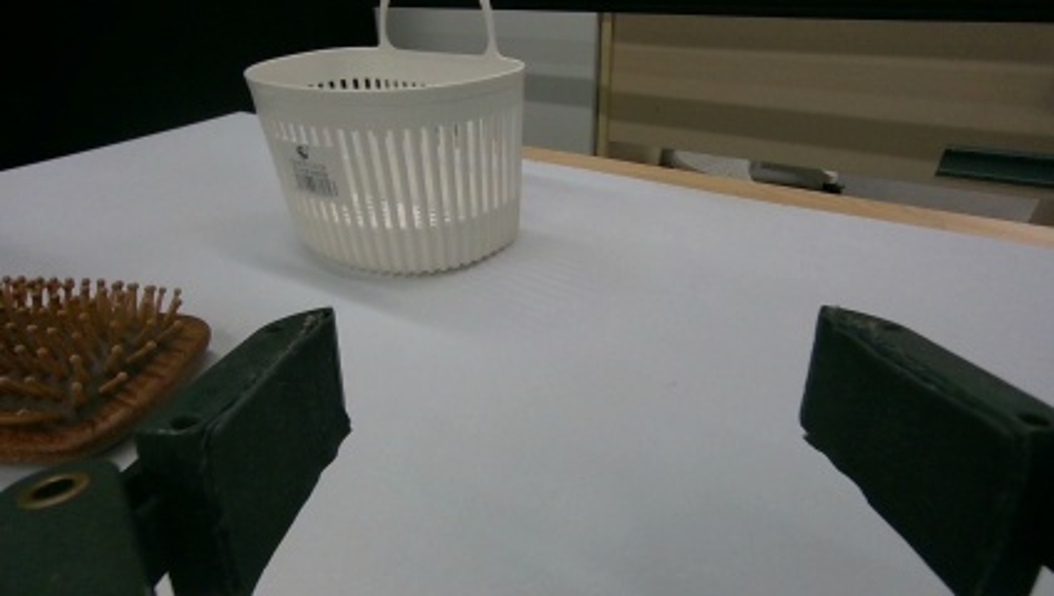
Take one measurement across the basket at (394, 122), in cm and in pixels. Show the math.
Actual size ≈ 13.8 cm
Opposite edges: (279, 180), (520, 102)
Apparent size = √((520 − 279)² + (180 − 102)²) = 253 px
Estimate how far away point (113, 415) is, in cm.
18.9
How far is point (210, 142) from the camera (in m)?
0.537
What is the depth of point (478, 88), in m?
0.257
